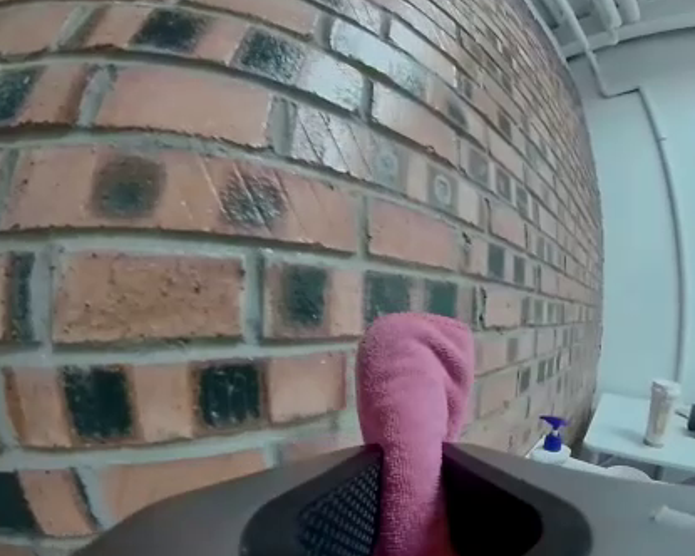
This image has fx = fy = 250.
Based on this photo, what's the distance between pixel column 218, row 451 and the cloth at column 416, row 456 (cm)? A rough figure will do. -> Best guess: 13 cm.
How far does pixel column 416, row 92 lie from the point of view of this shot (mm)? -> 241 mm, roughly.
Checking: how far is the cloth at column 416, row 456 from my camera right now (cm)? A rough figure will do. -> Around 7 cm.
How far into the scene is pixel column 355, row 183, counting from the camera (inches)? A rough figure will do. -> That's 8 in.
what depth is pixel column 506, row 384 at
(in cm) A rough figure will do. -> It's roughly 30 cm from the lens.
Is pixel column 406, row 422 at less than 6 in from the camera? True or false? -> True
